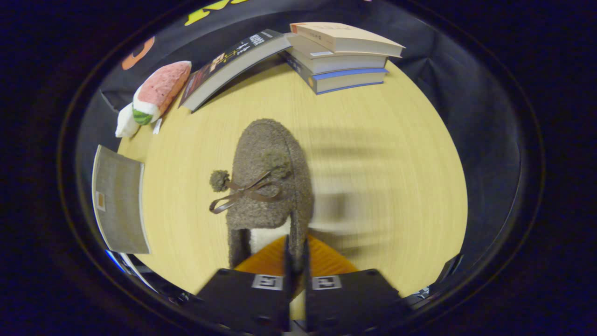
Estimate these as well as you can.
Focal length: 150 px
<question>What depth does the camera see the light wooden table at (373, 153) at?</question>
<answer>187 millimeters.</answer>
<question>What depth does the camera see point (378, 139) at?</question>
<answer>193 millimeters.</answer>
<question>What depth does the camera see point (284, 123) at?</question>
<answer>212 millimeters.</answer>
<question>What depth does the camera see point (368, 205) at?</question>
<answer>166 millimeters.</answer>
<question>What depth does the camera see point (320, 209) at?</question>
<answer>171 millimeters.</answer>
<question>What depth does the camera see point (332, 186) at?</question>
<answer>177 millimeters.</answer>
